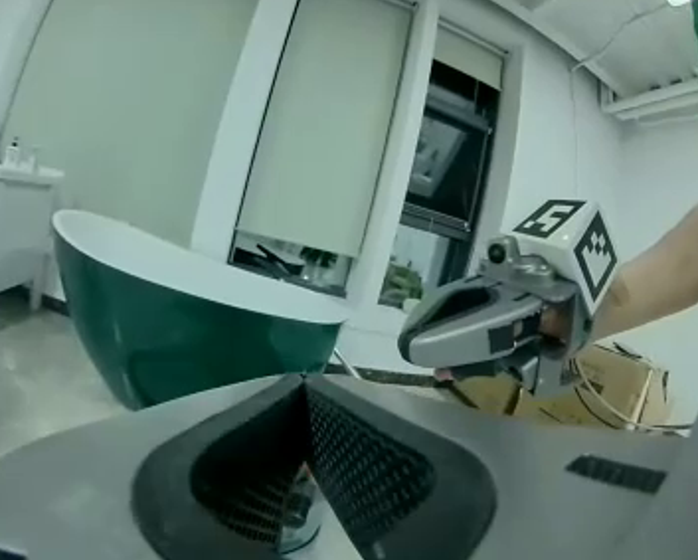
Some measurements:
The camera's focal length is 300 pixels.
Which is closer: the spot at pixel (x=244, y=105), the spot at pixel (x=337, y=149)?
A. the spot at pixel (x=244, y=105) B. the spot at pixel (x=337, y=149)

A

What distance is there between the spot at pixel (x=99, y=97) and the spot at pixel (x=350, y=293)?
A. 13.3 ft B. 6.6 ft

B

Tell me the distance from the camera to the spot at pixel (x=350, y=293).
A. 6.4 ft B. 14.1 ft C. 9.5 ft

A

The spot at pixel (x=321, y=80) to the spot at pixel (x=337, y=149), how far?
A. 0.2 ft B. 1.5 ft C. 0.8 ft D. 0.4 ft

B

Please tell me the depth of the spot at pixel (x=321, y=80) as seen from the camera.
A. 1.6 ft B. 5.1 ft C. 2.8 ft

B

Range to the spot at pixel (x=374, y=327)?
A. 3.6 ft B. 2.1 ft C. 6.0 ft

C

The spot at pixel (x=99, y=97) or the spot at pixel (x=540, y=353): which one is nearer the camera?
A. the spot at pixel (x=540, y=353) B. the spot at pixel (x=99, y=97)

A

